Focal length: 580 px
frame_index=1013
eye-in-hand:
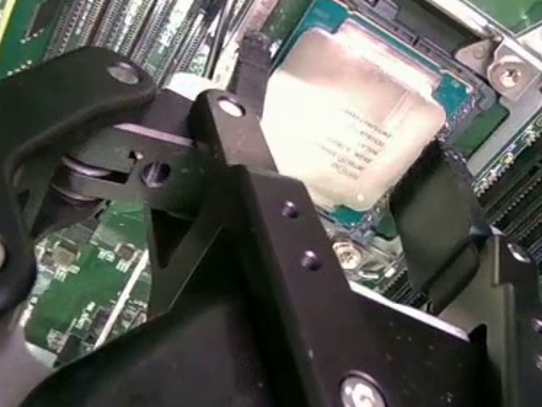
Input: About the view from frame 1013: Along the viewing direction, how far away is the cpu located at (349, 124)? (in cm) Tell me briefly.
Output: The camera is separated from the cpu located at (349, 124) by 14.1 centimetres.
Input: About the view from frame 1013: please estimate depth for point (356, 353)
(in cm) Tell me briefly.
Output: The camera is separated from point (356, 353) by 6.7 centimetres.
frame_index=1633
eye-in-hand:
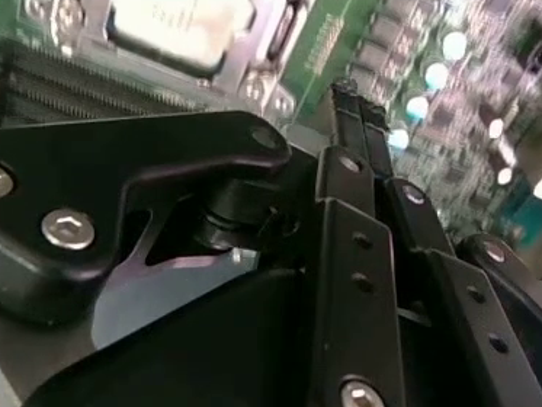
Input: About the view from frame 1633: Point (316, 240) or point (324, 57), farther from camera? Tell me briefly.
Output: Measured from the camera, the farther of point (316, 240) and point (324, 57) is point (324, 57).
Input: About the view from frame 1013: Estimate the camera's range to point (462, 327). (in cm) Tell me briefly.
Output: The range from the camera to point (462, 327) is 10.3 centimetres.
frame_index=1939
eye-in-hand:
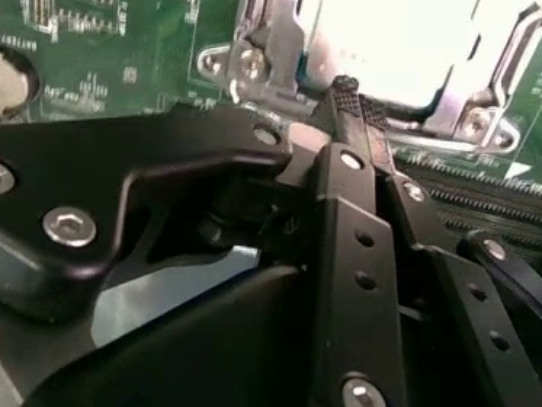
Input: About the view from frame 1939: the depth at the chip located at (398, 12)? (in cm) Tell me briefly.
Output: The z-distance from the camera to the chip located at (398, 12) is 15.0 centimetres.
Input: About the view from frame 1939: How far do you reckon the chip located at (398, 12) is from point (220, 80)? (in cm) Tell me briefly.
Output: The estimated distance from point (220, 80) to the chip located at (398, 12) is 5.9 centimetres.
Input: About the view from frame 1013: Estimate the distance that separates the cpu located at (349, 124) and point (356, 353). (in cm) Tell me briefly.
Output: The direct distance between the cpu located at (349, 124) and point (356, 353) works out to 8.3 centimetres.
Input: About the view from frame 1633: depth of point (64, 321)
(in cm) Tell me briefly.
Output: The z-distance from the camera to point (64, 321) is 7.4 centimetres.
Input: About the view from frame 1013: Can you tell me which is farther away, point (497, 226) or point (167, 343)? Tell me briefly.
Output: Seen from the camera, of point (497, 226) and point (167, 343) the further one is point (497, 226).
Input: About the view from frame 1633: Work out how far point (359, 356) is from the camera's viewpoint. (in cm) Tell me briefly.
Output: From the lens, point (359, 356) is about 6.9 centimetres away.
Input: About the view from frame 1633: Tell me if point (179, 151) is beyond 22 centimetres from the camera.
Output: no
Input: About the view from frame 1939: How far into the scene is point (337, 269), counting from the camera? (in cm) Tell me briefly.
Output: Relative to the camera, point (337, 269) sits at a depth of 8.2 centimetres.
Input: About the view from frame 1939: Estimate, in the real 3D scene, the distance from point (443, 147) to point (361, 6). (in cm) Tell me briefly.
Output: Measured in 3D, the distance from point (443, 147) to point (361, 6) is 5.5 centimetres.
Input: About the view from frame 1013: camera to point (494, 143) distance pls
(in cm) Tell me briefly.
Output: The camera sees point (494, 143) at a depth of 15.0 centimetres.
